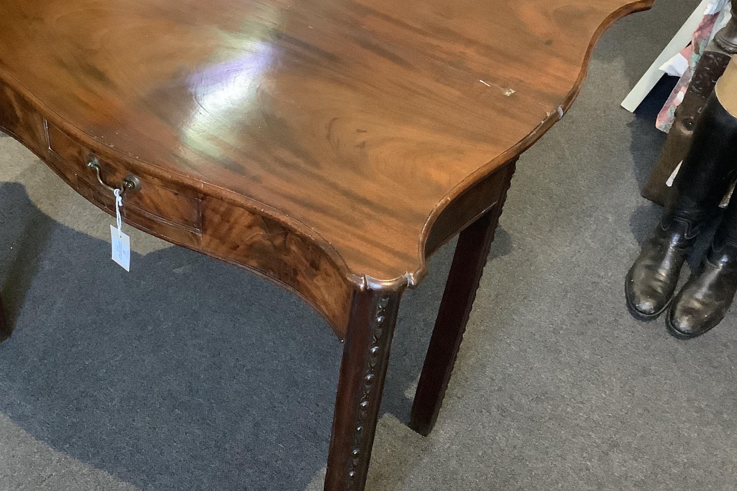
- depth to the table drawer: 6.6 ft.
